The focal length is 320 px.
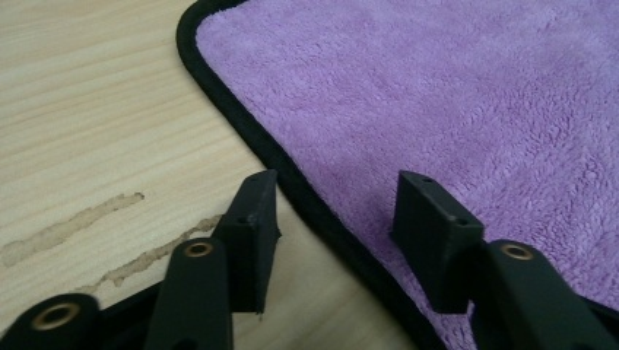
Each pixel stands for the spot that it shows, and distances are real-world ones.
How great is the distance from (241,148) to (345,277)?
0.211ft

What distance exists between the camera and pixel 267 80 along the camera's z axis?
0.148 m

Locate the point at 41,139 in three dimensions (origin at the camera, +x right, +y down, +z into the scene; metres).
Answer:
(-0.108, -0.014, 0.126)

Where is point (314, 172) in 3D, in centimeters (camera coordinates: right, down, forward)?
(0.2, -0.1, 12.4)

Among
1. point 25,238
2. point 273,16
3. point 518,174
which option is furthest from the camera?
point 273,16

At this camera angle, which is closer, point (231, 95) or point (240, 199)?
point (240, 199)

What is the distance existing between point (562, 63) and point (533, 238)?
109 millimetres

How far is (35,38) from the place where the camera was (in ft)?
0.511

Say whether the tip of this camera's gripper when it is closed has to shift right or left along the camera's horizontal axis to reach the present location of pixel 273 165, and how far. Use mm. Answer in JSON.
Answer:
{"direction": "left", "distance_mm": 23}

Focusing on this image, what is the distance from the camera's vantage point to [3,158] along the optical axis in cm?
12.1

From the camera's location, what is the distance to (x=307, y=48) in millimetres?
161

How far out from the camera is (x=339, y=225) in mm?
111

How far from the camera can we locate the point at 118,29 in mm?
162

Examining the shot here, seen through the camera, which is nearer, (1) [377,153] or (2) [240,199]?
(2) [240,199]

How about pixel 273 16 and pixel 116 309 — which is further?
pixel 273 16

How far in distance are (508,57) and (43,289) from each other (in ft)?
0.730

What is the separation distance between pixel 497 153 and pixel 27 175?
18.6cm

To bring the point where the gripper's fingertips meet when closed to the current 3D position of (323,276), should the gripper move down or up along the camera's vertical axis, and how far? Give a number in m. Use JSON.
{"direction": "down", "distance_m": 0.026}

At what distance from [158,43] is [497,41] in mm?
179

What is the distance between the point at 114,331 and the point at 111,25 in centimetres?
16.3

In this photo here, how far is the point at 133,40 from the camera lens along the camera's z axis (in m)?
0.158

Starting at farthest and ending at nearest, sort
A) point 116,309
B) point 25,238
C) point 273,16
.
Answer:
point 273,16 → point 25,238 → point 116,309

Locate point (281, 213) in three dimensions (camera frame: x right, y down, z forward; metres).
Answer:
(-0.010, 0.014, 0.115)

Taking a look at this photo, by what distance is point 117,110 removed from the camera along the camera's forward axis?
13.6 centimetres

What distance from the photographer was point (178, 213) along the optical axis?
0.372 ft

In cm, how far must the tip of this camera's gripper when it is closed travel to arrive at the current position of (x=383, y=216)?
1.9

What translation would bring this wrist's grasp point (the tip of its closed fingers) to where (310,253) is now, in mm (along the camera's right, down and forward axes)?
(-9, 19, -5)
